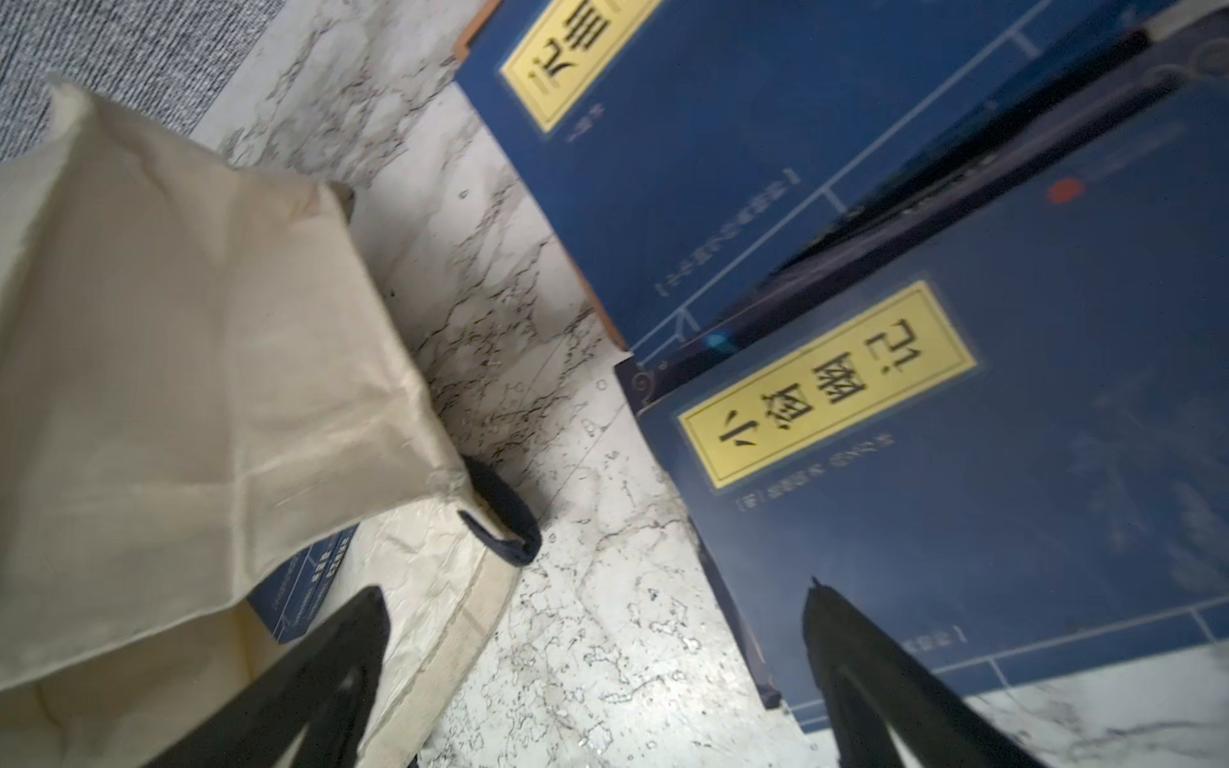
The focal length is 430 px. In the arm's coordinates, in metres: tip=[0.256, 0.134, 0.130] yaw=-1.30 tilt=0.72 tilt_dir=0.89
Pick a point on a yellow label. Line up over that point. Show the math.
Yellow label: pixel (898, 350)
Where the gripper would land: (702, 533)
Error right in the image: about 0.069 m
Error up in the image: about 0.064 m
Image right, in the arm's axes = (cos(yaw), sin(yaw)) = (cos(-1.30), sin(-1.30)) = (0.267, -0.964)
Image up, in the arm's axes = (-sin(yaw), cos(yaw)) = (0.964, 0.267)
Move = error right * image right + error up * image up = 0.069 * (0.267, -0.964) + 0.064 * (0.964, 0.267) = (0.080, -0.049) m
Target = tip + move = (0.256, 0.134) + (0.080, -0.049) = (0.336, 0.085) m
Length of the move = sqrt(0.080^2 + (-0.049)^2) = 0.094 m
Lined up before moving (within 0.02 m)? 0.094 >= 0.02, so no
